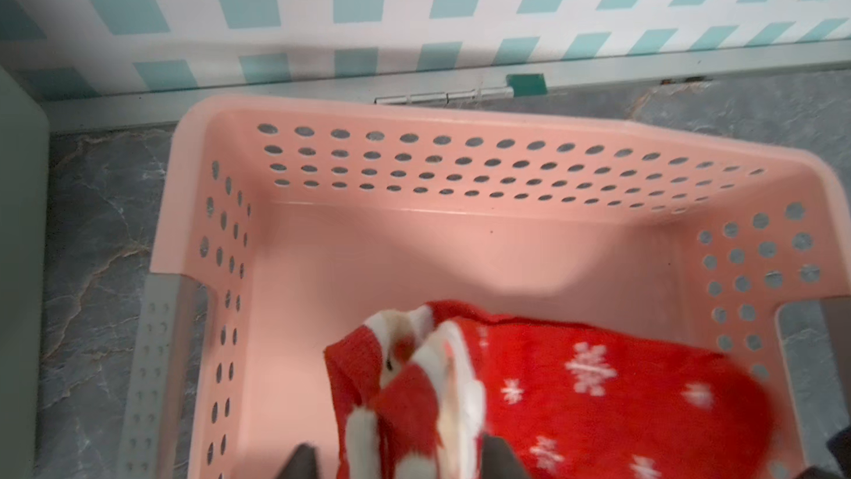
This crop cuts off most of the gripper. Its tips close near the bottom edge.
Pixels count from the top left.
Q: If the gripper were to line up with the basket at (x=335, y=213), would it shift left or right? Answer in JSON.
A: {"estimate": "left"}
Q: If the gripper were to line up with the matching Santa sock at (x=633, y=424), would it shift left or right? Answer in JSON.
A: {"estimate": "right"}
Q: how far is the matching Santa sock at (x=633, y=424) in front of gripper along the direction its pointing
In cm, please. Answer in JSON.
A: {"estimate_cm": 8.1}
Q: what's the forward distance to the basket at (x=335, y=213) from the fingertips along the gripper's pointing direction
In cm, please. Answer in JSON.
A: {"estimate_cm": 14.6}
